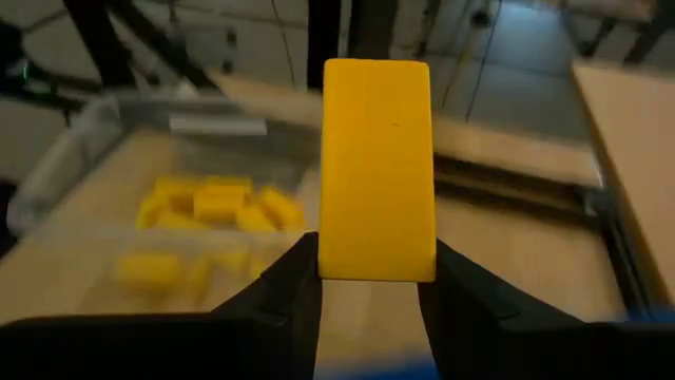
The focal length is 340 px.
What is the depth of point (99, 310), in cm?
35.8
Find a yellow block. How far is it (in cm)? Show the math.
Pixel: (377, 168)
Edge pixels: (376, 280), (382, 60)
Apparent size = √((382 - 376)² + (280 - 60)²) = 220 px
Actual size ≈ 6.0 cm
Distance = focal length · actual size / apparent size = 340 · 6.0 / 220 = 9.3 cm
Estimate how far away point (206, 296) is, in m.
0.376
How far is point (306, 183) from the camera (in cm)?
49.3
